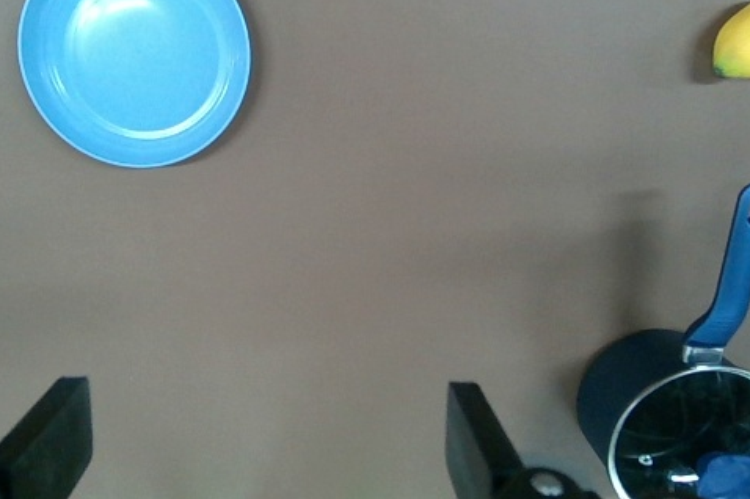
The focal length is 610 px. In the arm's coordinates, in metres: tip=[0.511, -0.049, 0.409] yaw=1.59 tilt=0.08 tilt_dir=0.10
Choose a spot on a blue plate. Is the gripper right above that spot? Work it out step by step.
Blue plate: pixel (134, 47)
Going straight down, the gripper lands at: (295, 151)
Gap right in the picture ≈ -0.142 m
Gap up in the picture ≈ 0.098 m
Picture right, in the arm's axes = (cos(yaw), sin(yaw)) = (cos(1.59), sin(1.59)) = (-0.019, 1.000)
Picture up, in the arm's axes = (-sin(yaw), cos(yaw)) = (-1.000, -0.019)
Move = gap right × picture right + gap up × picture up = -0.142 × (-0.019, 1.000) + 0.098 × (-1.000, -0.019) = (-0.095, -0.144) m
Target = tip + move = (0.511, -0.049) + (-0.095, -0.144) = (0.416, -0.193) m
Distance to move = √((-0.095)² + (-0.144)²) = 0.173 m
Lined up (within 0.02 m)? 0.173 ≥ 0.02, so no
